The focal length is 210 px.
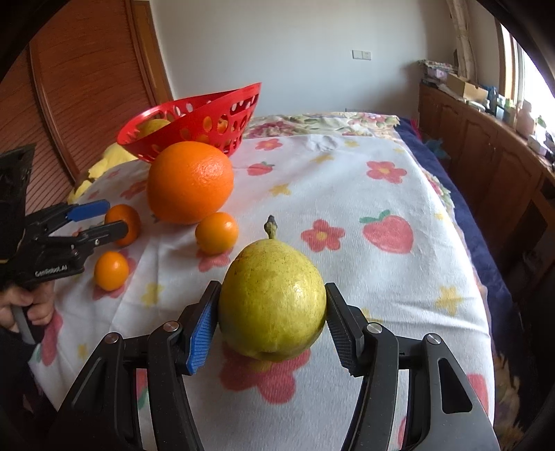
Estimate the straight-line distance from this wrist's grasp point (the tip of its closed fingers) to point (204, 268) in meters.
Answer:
0.068

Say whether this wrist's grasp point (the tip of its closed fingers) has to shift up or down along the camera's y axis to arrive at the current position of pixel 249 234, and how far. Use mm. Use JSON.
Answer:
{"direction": "up", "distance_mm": 32}

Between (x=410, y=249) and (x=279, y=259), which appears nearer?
(x=279, y=259)

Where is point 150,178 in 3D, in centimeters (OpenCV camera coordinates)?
(-10.8, -4.5, 16.3)

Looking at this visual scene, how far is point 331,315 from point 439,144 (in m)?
1.820

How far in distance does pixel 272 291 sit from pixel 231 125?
0.220 meters

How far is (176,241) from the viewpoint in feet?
0.640

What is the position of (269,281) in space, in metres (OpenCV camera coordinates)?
(-0.001, 0.022, 0.091)

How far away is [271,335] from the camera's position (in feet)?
0.276

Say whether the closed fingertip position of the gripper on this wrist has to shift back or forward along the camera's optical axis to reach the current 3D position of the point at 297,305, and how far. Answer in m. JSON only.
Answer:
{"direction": "back", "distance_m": 0.041}

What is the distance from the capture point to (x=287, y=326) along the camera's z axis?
0.086 m

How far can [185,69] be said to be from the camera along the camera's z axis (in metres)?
1.621

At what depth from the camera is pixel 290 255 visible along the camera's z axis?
0.105 m

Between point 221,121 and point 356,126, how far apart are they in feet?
3.386

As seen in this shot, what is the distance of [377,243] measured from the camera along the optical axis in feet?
0.522

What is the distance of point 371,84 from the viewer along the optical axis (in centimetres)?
148.2

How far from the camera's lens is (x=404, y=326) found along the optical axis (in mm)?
108

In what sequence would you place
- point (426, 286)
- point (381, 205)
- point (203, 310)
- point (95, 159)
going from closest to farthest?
point (203, 310) → point (426, 286) → point (381, 205) → point (95, 159)

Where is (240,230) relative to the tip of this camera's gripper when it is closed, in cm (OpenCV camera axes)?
(-3.0, -3.5, 6.3)

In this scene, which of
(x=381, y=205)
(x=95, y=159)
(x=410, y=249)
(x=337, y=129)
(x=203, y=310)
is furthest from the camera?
(x=337, y=129)

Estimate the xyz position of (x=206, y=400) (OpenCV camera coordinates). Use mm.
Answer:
(-40, 103, 93)

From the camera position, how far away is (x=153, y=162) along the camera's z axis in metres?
0.167

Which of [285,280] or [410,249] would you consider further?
[410,249]

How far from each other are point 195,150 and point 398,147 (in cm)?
28.6

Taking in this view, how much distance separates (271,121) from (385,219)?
46.89 inches

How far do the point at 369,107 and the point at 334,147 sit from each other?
1.919m

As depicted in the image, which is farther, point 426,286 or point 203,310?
point 426,286
